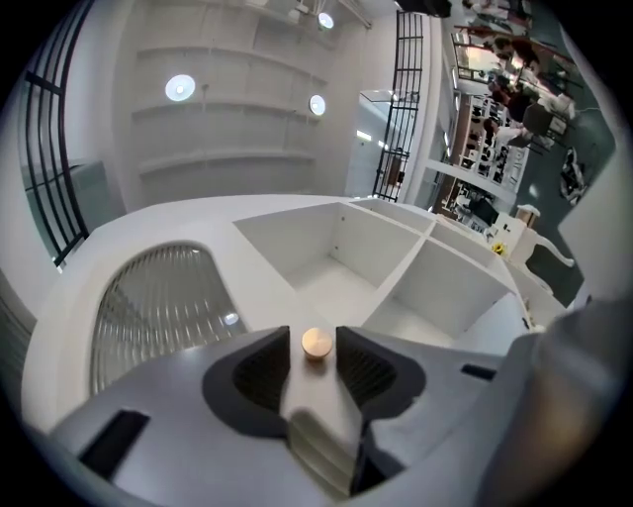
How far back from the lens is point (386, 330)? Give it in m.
0.382 m

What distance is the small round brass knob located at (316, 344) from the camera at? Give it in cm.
10.2 cm

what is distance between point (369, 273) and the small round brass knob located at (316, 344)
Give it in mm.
484 mm

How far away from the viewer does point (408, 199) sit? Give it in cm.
375.0 cm

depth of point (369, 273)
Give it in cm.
54.2 cm

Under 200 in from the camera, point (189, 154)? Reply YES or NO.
YES

